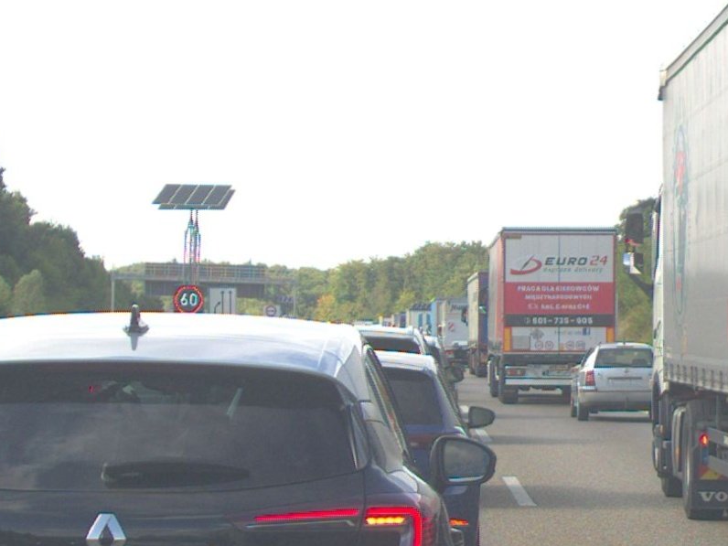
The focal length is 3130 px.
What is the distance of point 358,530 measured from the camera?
745 centimetres

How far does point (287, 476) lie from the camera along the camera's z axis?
7811 mm

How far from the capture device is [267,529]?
7410mm

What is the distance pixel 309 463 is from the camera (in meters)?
7.69

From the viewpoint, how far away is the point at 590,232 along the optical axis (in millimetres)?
69639
